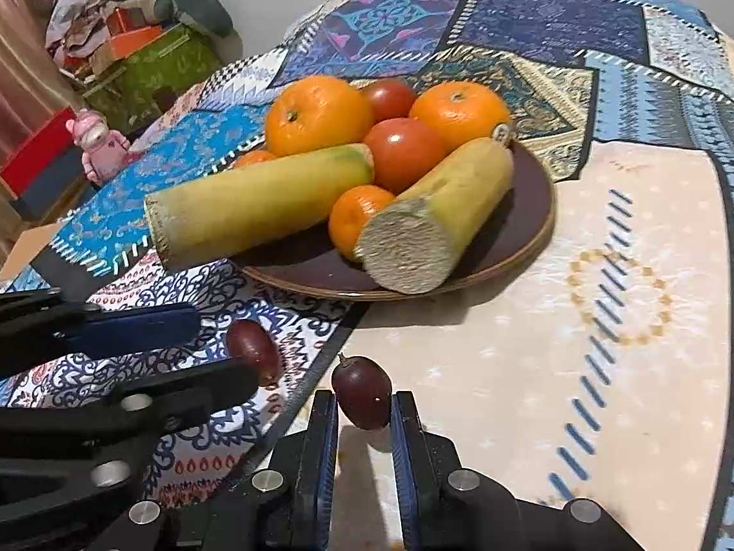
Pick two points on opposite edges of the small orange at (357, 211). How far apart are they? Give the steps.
Actual span ≈ 3.3 cm
Endpoints: (336, 248), (373, 185)
Span in pixels = √((373 − 336)² + (248 − 185)²) = 73 px
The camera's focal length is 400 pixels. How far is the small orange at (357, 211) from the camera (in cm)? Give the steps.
Depth = focal length × actual span ÷ span in pixels = 400 × 3.3 ÷ 73 = 18.1 cm
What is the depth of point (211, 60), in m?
1.333
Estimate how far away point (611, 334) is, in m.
0.139
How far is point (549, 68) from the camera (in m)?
0.282
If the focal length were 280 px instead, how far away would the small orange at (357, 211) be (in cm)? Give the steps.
Depth = focal length × actual span ÷ span in pixels = 280 × 3.3 ÷ 73 = 12.7 cm
